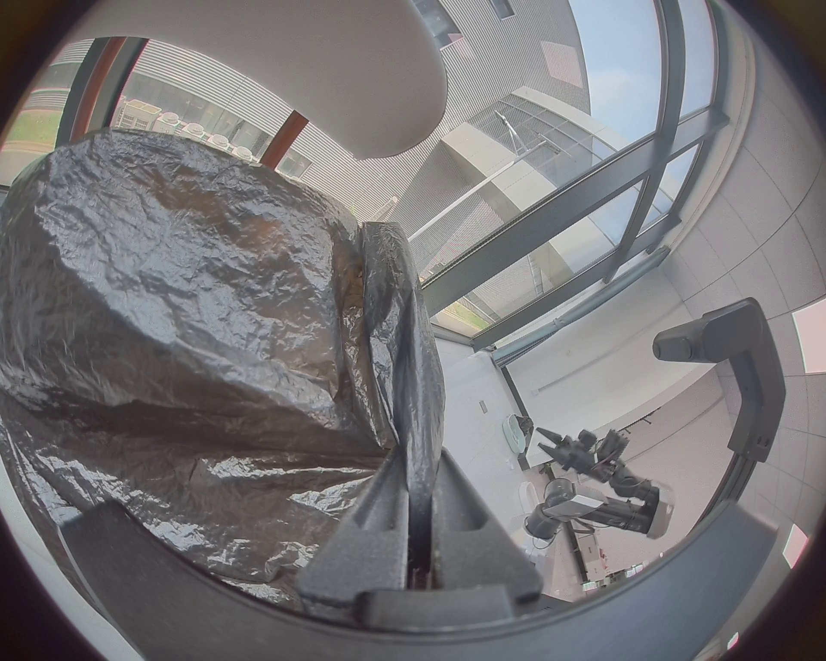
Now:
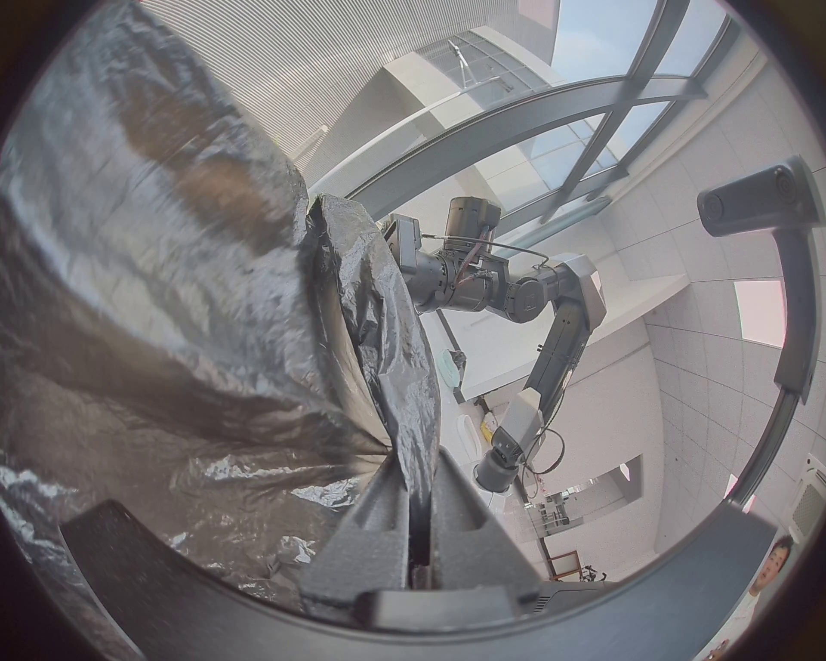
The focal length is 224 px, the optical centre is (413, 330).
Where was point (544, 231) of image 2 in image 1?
[609, 290]
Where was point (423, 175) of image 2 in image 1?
[490, 265]
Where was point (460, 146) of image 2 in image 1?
[519, 237]
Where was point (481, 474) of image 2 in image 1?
[529, 523]
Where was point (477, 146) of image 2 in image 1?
[534, 236]
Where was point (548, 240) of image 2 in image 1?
[614, 298]
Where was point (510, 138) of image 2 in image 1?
[561, 224]
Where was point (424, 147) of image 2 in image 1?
[489, 239]
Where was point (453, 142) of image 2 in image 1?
[513, 234]
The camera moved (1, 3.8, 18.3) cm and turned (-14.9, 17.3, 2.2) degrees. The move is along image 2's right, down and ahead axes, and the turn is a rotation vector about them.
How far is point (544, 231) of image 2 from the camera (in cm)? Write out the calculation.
Match in image 1: (609, 290)
Lens distortion: too large to triangulate
Estimated depth ≈ 259.0 cm
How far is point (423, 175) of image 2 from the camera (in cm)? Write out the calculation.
Match in image 1: (490, 265)
Lens distortion: too large to triangulate
Estimated depth ≈ 81.1 cm
